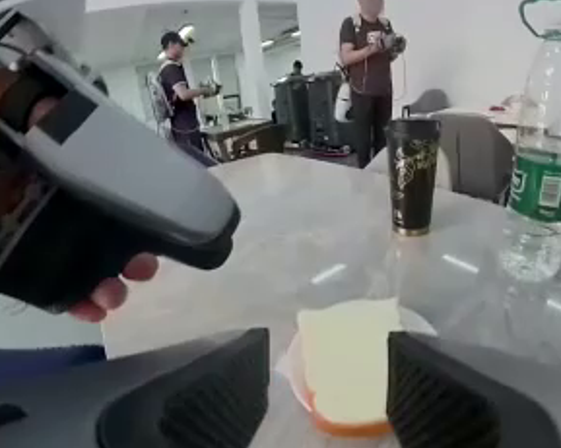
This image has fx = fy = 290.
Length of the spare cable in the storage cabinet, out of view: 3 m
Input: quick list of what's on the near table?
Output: bread on a plate, dark tumbler, clear bottle
Input: what is distance of the dark tumbler at pixel [414, 181] to the camera
No need to be exact. Answer in a sentence.
Output: The depth is 40 cm.
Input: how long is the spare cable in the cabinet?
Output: The spare cable is 3 m long.
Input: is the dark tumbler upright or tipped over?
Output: The dark tumbler is standing upright.
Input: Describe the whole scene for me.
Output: A wrist or gripper camera looks across a pale, shiny table with food and drink items on it, and another handheld gripper comes in from the left. Two people in dark shirts stand in the background holding devices. Chairs, more tables and some dark bins fill the rest of the room.
Input: Is the point at [294, 222] more in the foreground than the point at [470, 243]? (Y/N)
Output: N
Input: What distance is the point at [309, 47] from the camera at? No need to be exact. Tell me briefly.
Output: 377 cm or so.
Input: The bread at pixel [348, 365]: less than 10 cm from camera? (Y/N)
Output: N
